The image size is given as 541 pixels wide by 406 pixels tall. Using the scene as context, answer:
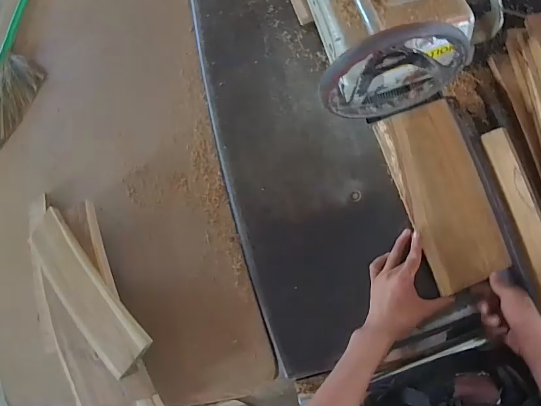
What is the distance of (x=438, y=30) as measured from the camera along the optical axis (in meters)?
0.368

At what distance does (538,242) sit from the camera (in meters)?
0.487

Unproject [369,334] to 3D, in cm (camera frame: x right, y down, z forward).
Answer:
(13.1, 18.5, 52.6)

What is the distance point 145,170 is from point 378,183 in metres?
0.450

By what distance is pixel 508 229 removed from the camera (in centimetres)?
52.2

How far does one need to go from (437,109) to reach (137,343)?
626 millimetres

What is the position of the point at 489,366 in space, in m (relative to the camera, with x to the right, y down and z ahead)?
(0.314, 0.258, 0.506)

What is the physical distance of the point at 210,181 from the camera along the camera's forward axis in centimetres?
73.7

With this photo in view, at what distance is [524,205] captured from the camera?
50.2cm

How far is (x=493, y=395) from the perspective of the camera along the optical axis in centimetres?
44.0

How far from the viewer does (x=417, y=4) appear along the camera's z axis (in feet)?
1.625

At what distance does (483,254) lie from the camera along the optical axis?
0.549 meters

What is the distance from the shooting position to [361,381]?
0.502 m

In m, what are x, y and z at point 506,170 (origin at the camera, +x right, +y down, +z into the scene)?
(0.346, -0.044, 0.520)

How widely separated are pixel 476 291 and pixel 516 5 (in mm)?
570

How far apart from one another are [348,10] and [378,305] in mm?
426
